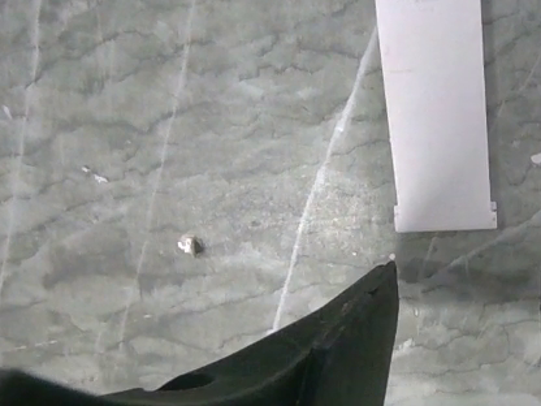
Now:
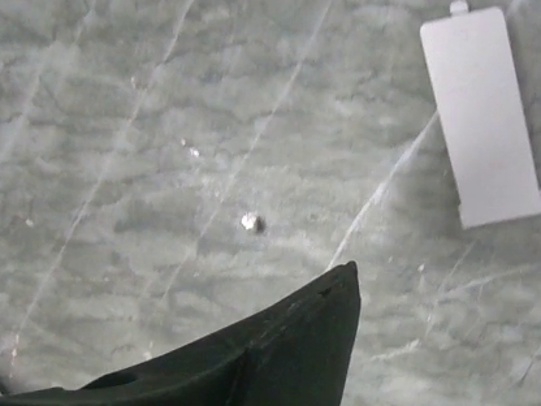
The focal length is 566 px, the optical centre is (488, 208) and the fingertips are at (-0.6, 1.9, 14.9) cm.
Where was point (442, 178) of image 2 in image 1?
[388, 147]
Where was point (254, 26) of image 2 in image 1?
[121, 13]
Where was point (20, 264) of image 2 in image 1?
out of view
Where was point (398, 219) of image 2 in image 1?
[350, 206]
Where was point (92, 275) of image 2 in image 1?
[37, 339]
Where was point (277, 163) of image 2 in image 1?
[196, 170]
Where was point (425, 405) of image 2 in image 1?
out of view
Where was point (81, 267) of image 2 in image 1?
[22, 334]
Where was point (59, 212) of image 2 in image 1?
out of view
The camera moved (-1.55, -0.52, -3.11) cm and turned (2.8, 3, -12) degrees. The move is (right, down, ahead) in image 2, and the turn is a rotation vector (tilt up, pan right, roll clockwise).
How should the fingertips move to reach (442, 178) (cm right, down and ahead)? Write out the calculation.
In image 1: (388, 147)
Lens distortion: small
Corrected for the turn = (388, 147) rotated by (-2.8, -3, 12) degrees = (370, 152)
Parallax in x = 370 - 442 = -72 px
Pixels from centre = 370 - 488 = -118 px
Depth = (focal length · move right - pixels from centre · move ahead) / parallax = (566 · (-1.55) - (-118) · (-3.11)) / (-72) = (-877.3 - 366.98) / (-72) = -1244.28 / (-72) = 17.3 cm
Right of the camera = (x - centre x) · depth / focal length = (442 - 488) · 17.3 / 566 = -1.4 cm
Down from the camera = (y - centre y) · depth / focal length = (178 - 208) · 17.3 / 566 = -0.9 cm
From the fingertips = (right, down, depth) - fingertips = (-1.4, -0.9, 17.3) - (-0.6, 1.9, 14.9) = (-0.8, -2.8, 2.4) cm
Would closing now pinch that exact spot? no
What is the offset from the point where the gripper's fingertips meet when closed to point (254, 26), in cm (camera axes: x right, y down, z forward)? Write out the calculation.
In image 1: (121, 13)
Lens distortion: small
Corrected for the turn = (121, 13) rotated by (-2.8, -3, 12) degrees = (132, -38)
Parallax in x = 132 - 254 = -122 px
Pixels from centre = 132 - 488 = -356 px
Depth = (focal length · move right - pixels from centre · move ahead) / parallax = (566 · (-1.55) - (-356) · (-3.11)) / (-122) = (-877.3 - 1107.16) / (-122) = -1984.46 / (-122) = 16.3 cm
Right of the camera = (x - centre x) · depth / focal length = (254 - 488) · 16.3 / 566 = -6.7 cm
Down from the camera = (y - centre y) · depth / focal length = (26 - 208) · 16.3 / 566 = -5.2 cm
From the fingertips = (right, down, depth) - fingertips = (-6.7, -5.2, 16.3) - (-0.6, 1.9, 14.9) = (-6.1, -7.1, 1.4) cm
Would closing now pinch that exact spot? no
